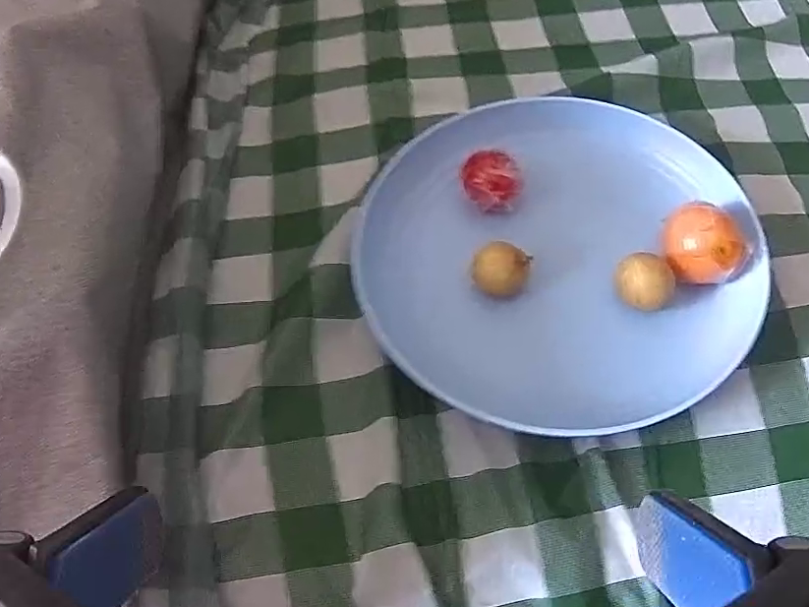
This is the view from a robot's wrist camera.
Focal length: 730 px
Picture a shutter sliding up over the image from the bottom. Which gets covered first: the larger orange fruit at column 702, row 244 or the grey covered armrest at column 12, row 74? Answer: the larger orange fruit
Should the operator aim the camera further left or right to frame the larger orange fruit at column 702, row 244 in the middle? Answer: right
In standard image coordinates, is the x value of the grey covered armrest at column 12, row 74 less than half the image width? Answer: yes
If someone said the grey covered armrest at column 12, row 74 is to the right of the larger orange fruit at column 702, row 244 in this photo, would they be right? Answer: no
